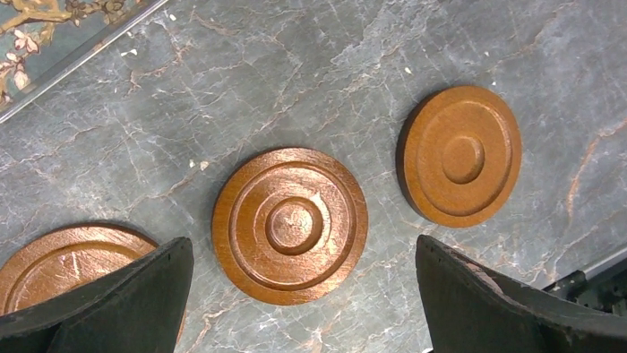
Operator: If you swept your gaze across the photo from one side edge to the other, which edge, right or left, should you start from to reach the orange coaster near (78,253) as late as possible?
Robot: Right.
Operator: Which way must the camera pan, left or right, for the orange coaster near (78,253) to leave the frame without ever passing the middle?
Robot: Right.
